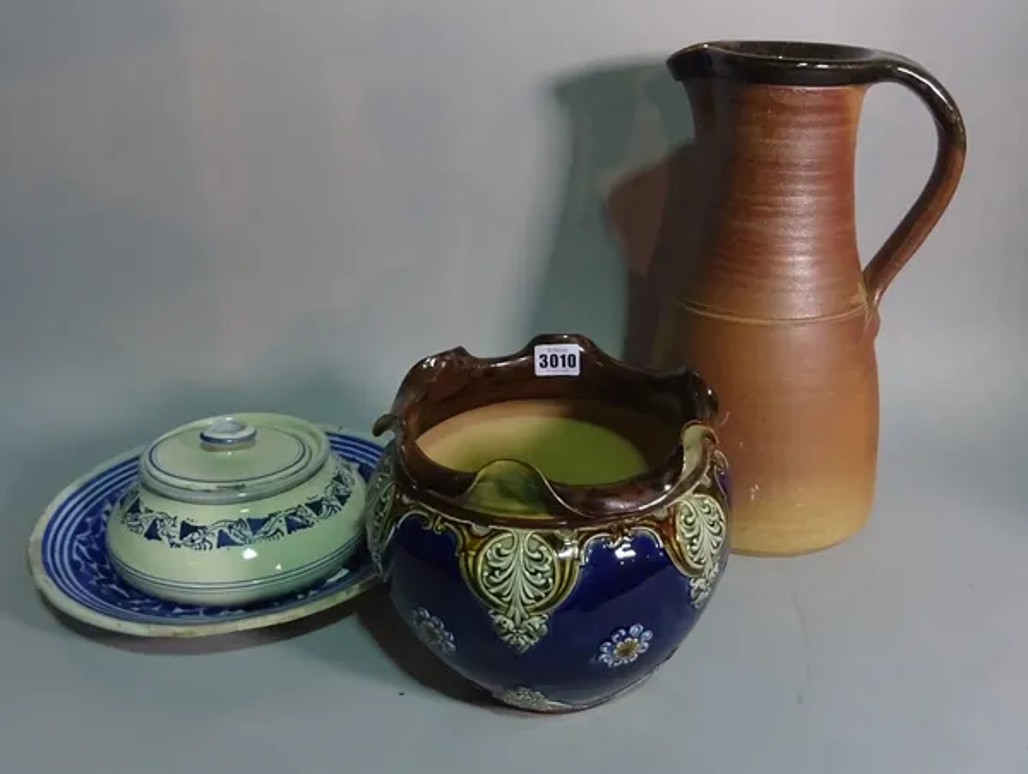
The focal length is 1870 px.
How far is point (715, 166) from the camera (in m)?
1.339
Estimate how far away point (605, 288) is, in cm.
158.3
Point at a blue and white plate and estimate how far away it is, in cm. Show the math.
Pixel: (146, 615)
Edges: (29, 564), (369, 560)
Size in pixels = √((369 - 29)² + (564 - 560)²) = 340 px
True size ≈ 23.5 cm
Distance = focal length · true size / size in pixels = 1870 · 23.5 / 340 = 129.2 cm
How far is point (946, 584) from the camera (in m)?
1.347
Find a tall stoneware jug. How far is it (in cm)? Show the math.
Pixel: (792, 278)
Edges: (787, 550), (797, 47)
Size in pixels = √((797 - 787)² + (550 - 47)²) = 503 px
True size ≈ 35.8 cm
Distance = focal length · true size / size in pixels = 1870 · 35.8 / 503 = 133.1 cm
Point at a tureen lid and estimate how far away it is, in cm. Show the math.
Pixel: (233, 458)
Edges: (139, 471), (329, 447)
Size in pixels = √((329 - 139)² + (471 - 447)²) = 192 px
True size ≈ 13.4 cm
Distance = focal length · true size / size in pixels = 1870 · 13.4 / 192 = 130.5 cm
